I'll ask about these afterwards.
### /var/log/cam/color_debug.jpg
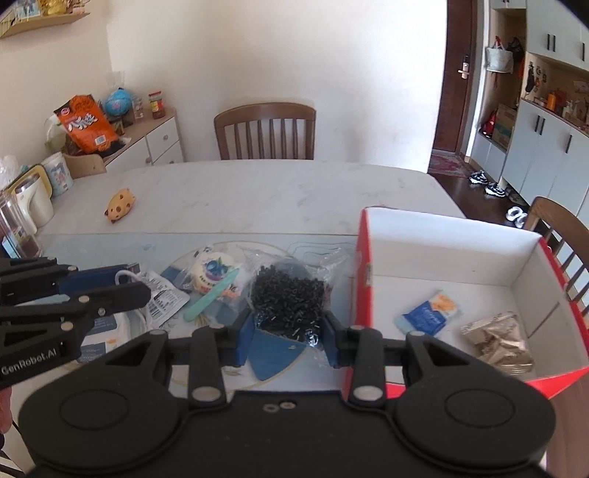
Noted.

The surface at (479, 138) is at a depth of 219.6 cm.
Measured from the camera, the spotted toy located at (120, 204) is 49.1 cm away.
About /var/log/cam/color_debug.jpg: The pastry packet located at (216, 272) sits 33.9 cm from the camera.
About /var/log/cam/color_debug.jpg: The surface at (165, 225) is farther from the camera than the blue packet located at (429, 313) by 18.3 cm.
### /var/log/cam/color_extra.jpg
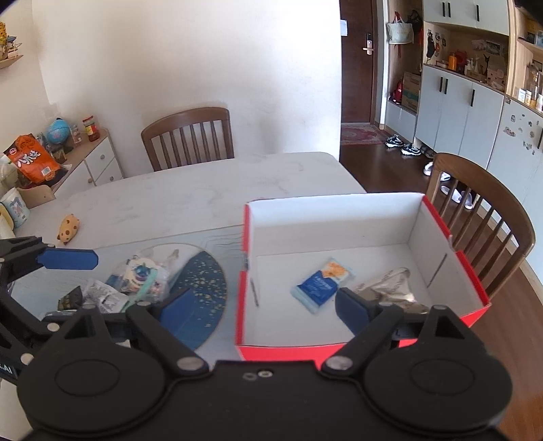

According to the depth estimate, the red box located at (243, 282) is 25.5 cm from the camera.
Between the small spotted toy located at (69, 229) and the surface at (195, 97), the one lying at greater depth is the surface at (195, 97).
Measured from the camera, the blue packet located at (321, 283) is 34.8 cm away.
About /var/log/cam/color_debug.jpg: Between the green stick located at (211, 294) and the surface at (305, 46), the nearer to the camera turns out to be the green stick located at (211, 294).
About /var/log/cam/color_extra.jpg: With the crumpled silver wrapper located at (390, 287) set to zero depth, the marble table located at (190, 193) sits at 28.5 cm.
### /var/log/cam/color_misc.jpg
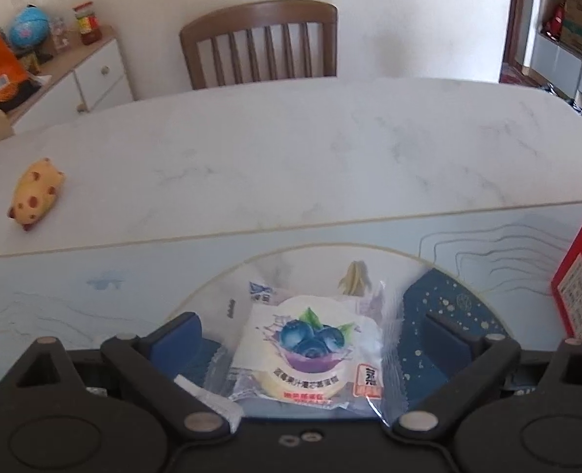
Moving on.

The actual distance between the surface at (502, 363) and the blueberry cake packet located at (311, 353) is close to 11.2 cm.
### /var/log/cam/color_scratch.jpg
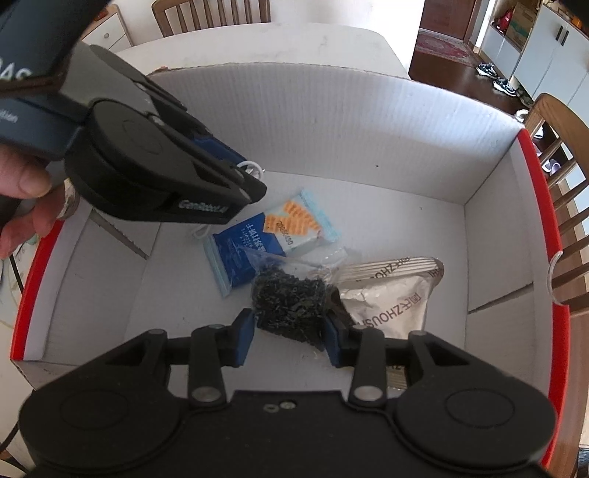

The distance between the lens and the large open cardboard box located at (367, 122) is 16.4 cm.
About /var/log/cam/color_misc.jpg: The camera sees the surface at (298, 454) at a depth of 5.1 cm.
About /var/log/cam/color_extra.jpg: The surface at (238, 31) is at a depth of 90.3 cm.
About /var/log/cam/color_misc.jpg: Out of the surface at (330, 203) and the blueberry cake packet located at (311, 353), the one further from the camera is the surface at (330, 203).
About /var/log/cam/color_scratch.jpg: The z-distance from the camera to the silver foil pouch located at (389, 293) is 15.1 cm.
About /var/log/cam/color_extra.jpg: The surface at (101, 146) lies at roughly 105.5 cm from the camera.
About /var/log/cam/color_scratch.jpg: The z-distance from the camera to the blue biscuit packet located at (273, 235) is 19.6 cm.
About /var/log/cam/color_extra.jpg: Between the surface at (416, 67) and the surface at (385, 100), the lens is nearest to the surface at (416, 67).
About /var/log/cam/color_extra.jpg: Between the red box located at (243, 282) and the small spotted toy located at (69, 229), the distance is 52.0 cm.
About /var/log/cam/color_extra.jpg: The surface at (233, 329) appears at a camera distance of 32.6 cm.
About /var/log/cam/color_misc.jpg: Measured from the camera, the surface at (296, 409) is 16.9 cm away.
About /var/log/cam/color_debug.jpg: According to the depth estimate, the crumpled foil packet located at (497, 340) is 23.3 cm from the camera.
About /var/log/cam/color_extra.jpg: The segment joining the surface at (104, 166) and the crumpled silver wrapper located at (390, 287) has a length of 134.4 cm.
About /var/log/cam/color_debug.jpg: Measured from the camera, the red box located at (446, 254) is 32.4 cm away.
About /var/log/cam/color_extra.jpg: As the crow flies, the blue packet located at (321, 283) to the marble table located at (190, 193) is 38.8 cm.
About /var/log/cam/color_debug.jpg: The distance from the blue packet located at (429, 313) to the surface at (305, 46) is 115.8 cm.
